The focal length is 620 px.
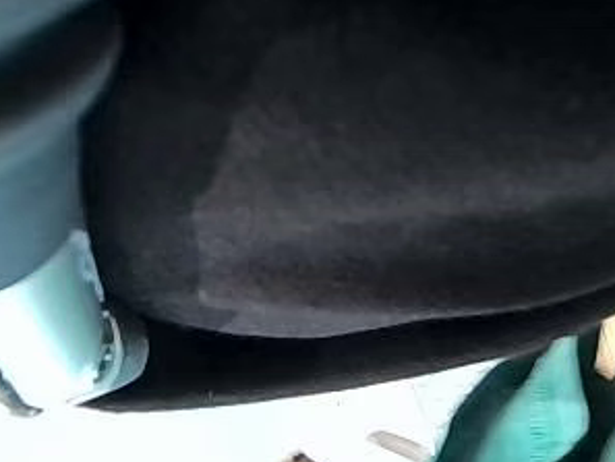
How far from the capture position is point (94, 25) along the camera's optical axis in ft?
0.236

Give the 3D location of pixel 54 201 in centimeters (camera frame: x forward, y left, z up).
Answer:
(8.4, 3.5, 0.4)

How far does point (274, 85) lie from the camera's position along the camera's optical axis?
9.2cm

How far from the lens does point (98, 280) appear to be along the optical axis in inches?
4.02

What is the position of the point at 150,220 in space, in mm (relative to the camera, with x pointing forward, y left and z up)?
(92, 24, 2)

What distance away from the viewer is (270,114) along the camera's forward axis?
0.304ft

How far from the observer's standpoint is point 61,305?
0.320 feet

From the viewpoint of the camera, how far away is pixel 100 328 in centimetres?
10.6

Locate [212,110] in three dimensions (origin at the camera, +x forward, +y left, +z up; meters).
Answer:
(0.085, 0.013, 0.016)

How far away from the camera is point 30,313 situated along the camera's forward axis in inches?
3.72

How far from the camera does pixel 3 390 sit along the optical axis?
0.105 metres

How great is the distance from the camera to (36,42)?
0.066 metres

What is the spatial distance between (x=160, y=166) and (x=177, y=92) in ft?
0.036
